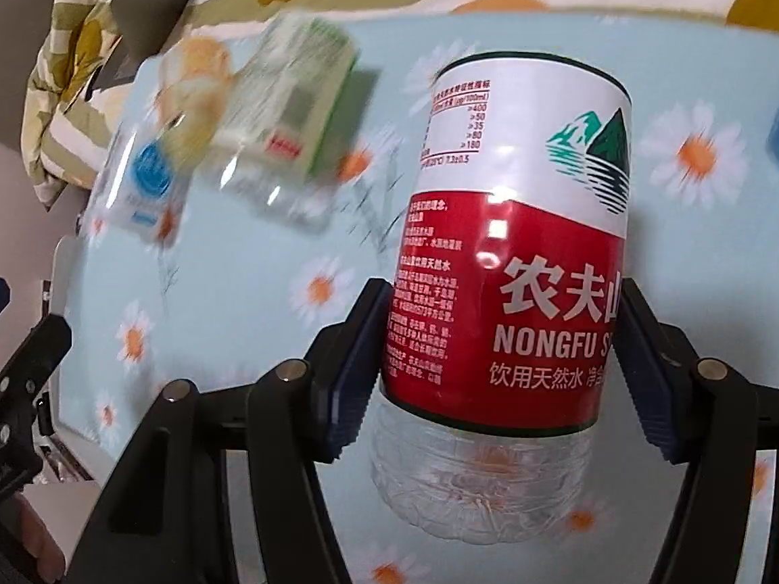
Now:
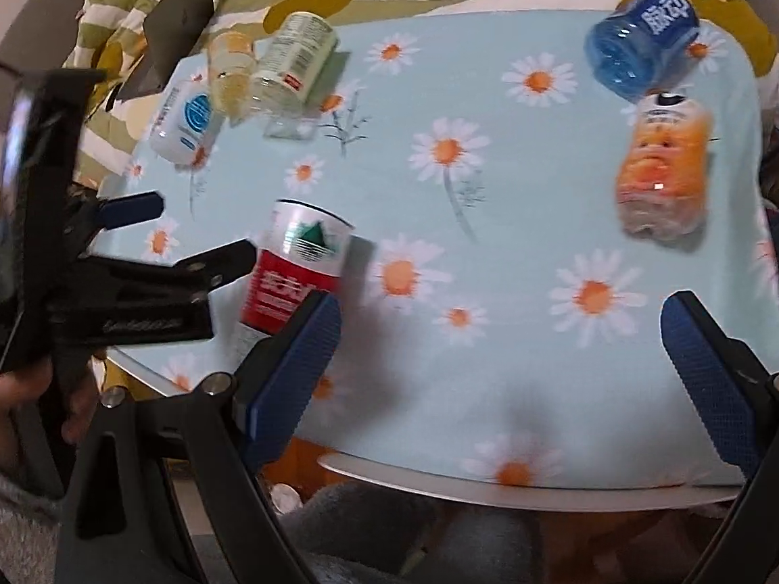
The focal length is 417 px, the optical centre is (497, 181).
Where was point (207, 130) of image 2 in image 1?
[171, 188]
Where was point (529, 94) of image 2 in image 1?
[683, 182]
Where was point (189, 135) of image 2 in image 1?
[142, 207]
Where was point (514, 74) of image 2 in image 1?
[657, 141]
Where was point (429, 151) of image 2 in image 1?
hidden
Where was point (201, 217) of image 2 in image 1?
[180, 323]
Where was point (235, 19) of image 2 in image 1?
out of view
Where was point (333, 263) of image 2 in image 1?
hidden
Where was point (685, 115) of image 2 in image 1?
out of view
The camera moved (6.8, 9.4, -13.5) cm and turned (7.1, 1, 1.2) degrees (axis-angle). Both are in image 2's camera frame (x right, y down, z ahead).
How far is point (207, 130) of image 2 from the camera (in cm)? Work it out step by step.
Same point in image 1: (171, 188)
Lens distortion: too large to triangulate
Depth by eye ≈ 36.5 cm
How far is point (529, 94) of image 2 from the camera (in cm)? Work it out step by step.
Same point in image 1: (683, 182)
Lens distortion: too large to triangulate
Depth by eye ≈ 33.6 cm
